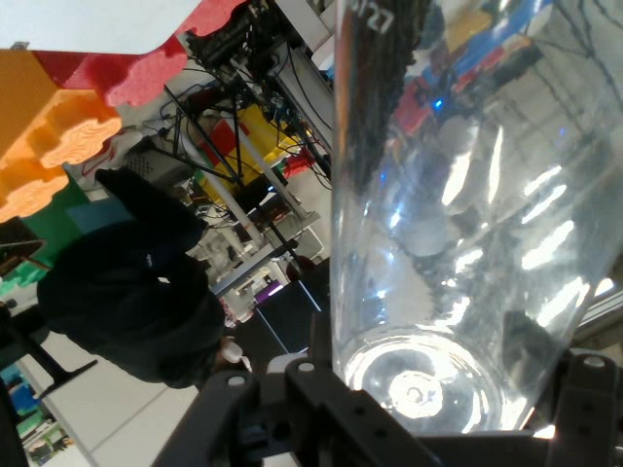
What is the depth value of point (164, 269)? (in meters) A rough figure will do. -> Close to 2.16 meters.
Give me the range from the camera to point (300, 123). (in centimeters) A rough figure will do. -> About 197 centimeters from the camera.
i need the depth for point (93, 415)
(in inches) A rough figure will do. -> Approximately 149 inches.
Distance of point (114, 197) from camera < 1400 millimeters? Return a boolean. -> false
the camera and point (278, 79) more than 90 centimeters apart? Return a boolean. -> true
